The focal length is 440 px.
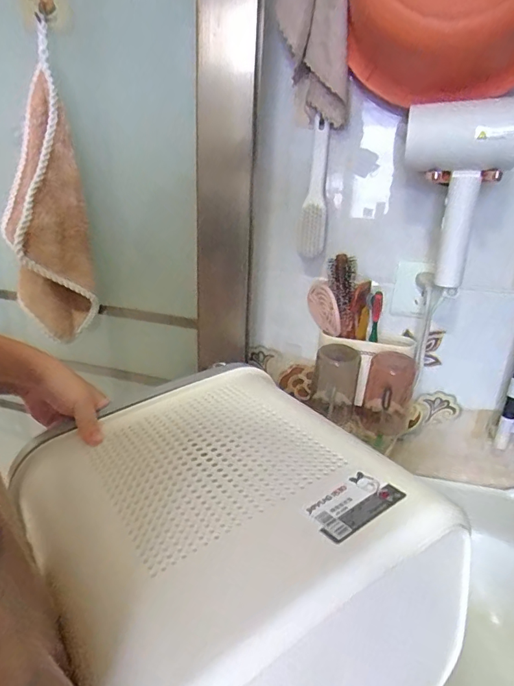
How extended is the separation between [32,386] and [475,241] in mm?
546

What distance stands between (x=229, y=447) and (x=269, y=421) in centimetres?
6.0

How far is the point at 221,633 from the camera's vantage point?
0.275 metres

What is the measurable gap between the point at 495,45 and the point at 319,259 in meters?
0.313

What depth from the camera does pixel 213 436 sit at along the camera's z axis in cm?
46.9

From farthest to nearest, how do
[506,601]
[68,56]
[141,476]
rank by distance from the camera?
[68,56] > [506,601] > [141,476]

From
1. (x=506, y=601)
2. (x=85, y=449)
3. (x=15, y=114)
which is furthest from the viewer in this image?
(x=15, y=114)

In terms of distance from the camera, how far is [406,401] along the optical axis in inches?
24.33

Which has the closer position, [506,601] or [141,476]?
[141,476]

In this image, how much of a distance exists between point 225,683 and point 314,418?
275 mm

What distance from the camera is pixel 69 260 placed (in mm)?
600

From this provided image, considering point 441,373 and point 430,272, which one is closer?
point 430,272

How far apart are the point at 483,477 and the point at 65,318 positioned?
0.708m

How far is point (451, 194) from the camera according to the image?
495 mm

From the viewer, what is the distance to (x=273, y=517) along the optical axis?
0.355 m

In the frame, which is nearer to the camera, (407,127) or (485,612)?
(407,127)

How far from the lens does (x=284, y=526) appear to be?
344 mm

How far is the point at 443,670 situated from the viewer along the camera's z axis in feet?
1.274

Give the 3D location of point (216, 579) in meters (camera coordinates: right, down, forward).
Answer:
(-0.028, 0.166, 0.307)

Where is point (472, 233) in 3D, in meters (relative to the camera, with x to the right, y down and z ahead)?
(0.258, -0.131, 0.532)

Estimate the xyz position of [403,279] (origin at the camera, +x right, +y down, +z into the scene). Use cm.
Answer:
(20.4, -8.8, 61.8)

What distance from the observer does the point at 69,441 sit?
47.7 centimetres

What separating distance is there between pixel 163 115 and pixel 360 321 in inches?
17.94
